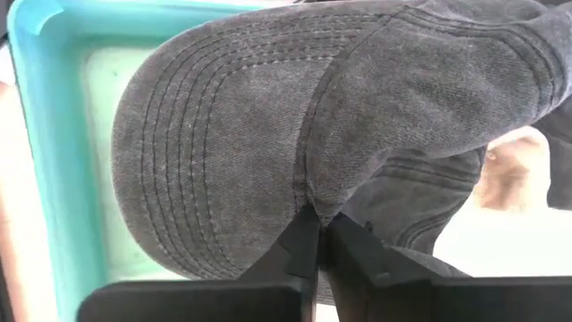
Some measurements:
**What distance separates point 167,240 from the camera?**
From where the picture was taken, point 167,240 is about 11.5 centimetres away.

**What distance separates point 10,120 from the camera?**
From where the picture was taken, point 10,120 is about 18.7 centimetres away.

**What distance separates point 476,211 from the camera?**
From where the picture was taken, point 476,211 is about 33.2 centimetres away.

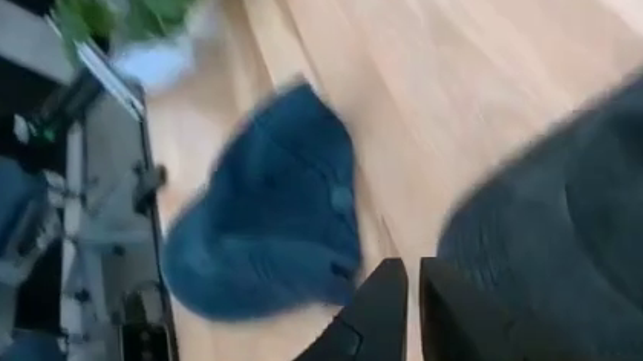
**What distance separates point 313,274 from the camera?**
From where the picture was taken, point 313,274 is about 30.7 centimetres away.

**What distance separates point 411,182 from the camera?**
From where the picture was taken, point 411,182 is about 33.3 centimetres away.

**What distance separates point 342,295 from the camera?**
From where the picture was taken, point 342,295 is about 31.9 centimetres away.

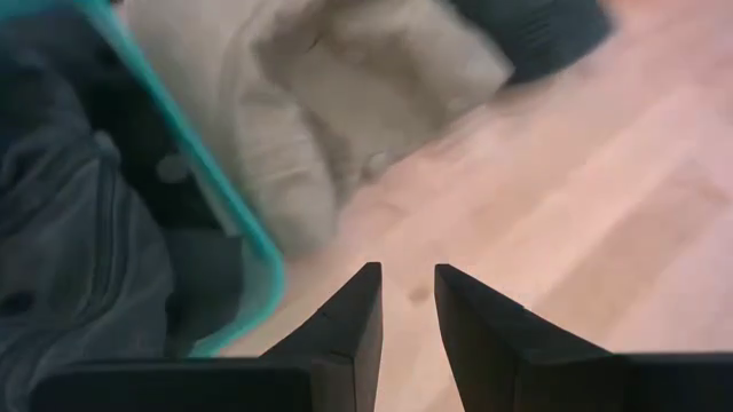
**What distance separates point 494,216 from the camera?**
From where the picture was taken, point 494,216 is about 24.1 centimetres away.

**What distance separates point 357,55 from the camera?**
From where the picture was taken, point 357,55 is about 20.3 centimetres away.

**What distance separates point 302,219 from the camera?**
From where the picture was taken, point 302,219 is about 17.4 centimetres away.

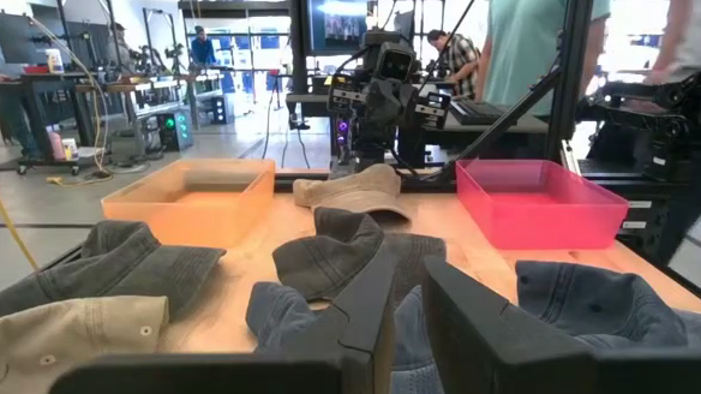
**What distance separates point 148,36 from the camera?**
From where the picture was taken, point 148,36 is about 479.0 centimetres away.

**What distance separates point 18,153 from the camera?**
From where the picture was taken, point 18,153 is about 443.7 centimetres away.

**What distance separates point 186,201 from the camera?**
From where the picture was taken, point 186,201 is about 73.7 centimetres away.

